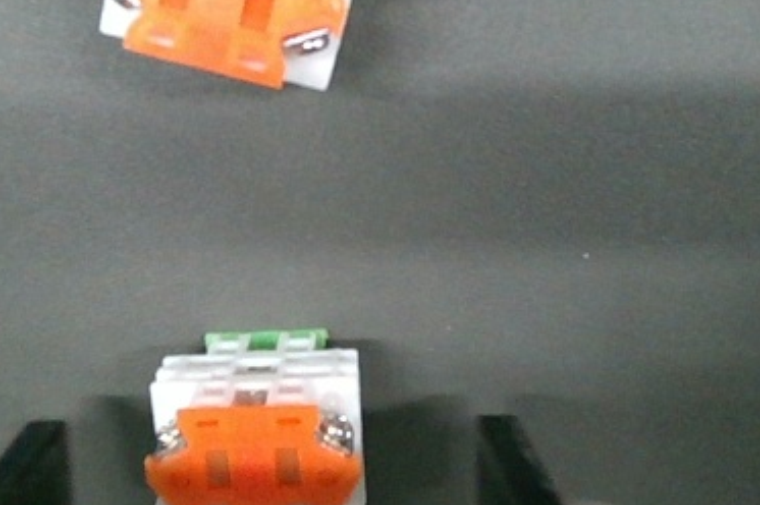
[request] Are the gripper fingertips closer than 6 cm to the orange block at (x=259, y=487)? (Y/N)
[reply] Y.
